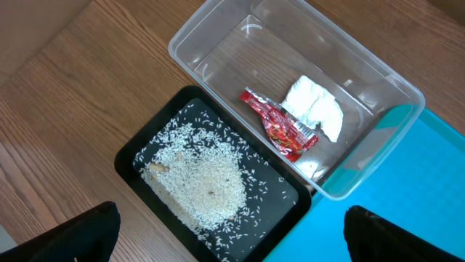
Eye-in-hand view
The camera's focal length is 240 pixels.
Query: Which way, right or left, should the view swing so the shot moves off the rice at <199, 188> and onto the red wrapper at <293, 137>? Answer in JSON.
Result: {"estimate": "right"}
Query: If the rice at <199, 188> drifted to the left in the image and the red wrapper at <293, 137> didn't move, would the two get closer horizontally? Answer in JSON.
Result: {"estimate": "no"}
